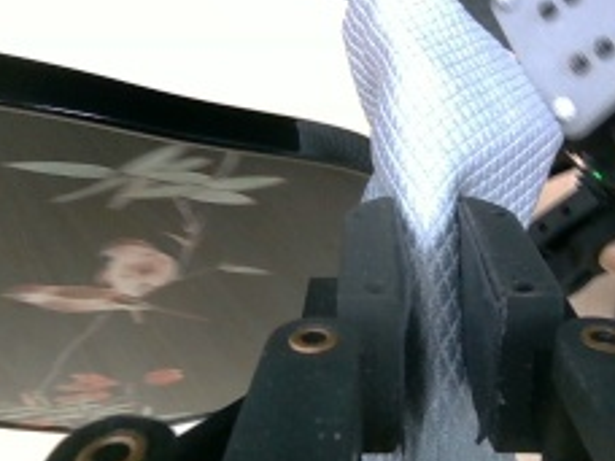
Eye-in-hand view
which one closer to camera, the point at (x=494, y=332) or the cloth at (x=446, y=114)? point at (x=494, y=332)
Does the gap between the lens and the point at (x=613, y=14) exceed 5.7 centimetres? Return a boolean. true
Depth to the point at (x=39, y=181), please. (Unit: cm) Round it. 13
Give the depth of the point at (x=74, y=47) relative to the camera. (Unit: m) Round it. 0.42
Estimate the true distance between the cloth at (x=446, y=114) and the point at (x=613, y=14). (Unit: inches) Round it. 3
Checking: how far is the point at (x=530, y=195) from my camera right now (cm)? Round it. 12
